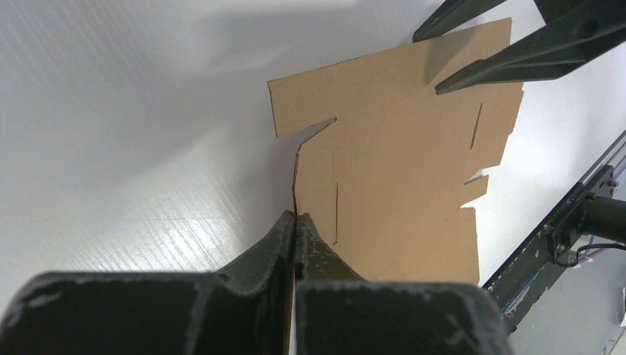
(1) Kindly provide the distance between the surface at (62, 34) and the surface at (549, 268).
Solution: Approx. 25.3 inches.
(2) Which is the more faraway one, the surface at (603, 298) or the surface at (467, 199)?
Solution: The surface at (603, 298).
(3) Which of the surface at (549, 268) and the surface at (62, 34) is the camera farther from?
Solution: The surface at (549, 268).
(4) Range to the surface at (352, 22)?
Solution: Approx. 9.7 inches.
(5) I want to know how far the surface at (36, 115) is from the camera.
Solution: Approx. 6.5 inches.
